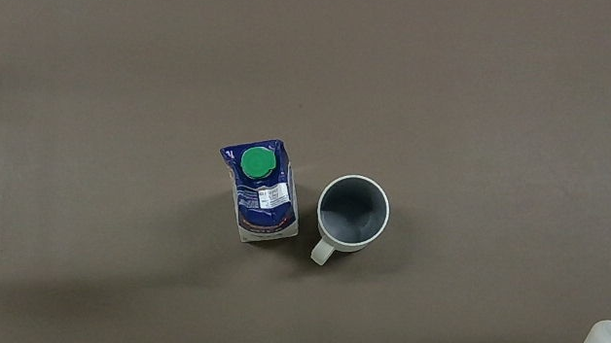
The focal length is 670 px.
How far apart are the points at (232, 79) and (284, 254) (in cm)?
24.4
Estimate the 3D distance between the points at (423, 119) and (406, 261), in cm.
19.2
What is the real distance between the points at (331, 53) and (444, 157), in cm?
20.4
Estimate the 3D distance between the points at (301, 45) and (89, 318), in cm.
45.2
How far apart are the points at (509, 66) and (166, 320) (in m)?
0.56
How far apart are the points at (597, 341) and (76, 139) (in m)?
0.68
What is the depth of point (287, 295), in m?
0.85
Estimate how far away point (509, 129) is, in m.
0.88
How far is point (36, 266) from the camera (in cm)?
85.0
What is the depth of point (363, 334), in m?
0.84
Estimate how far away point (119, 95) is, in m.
0.88
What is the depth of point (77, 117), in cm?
87.9
